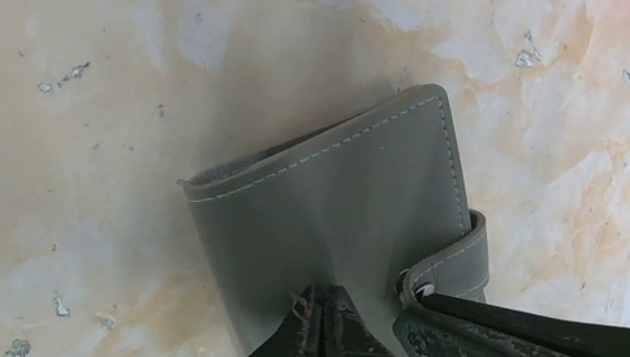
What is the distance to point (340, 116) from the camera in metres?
0.16

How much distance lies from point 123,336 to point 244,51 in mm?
77

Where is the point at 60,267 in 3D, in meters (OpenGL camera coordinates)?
(-0.058, -0.021, -0.128)

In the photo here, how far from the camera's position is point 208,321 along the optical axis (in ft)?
0.49

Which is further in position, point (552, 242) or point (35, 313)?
point (552, 242)

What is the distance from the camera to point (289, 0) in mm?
145

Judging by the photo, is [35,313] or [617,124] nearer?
[35,313]

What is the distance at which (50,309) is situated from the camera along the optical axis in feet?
0.42

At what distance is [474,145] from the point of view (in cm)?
18.5

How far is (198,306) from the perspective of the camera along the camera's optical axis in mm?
146

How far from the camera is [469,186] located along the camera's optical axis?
0.611 feet

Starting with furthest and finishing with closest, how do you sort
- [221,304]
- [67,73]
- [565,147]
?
1. [565,147]
2. [221,304]
3. [67,73]

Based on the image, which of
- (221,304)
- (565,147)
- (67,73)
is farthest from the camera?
(565,147)

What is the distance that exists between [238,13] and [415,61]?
0.183ft

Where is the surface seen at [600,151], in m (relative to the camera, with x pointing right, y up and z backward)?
(0.111, 0.010, -0.218)

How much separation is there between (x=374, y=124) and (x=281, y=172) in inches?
1.08

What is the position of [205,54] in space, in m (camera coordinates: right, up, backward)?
(-0.026, 0.029, -0.137)

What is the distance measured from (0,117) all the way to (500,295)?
169 millimetres

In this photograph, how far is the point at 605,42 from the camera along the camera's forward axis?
0.21m

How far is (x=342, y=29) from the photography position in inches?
6.06

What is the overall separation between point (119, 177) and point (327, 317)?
5.8 cm
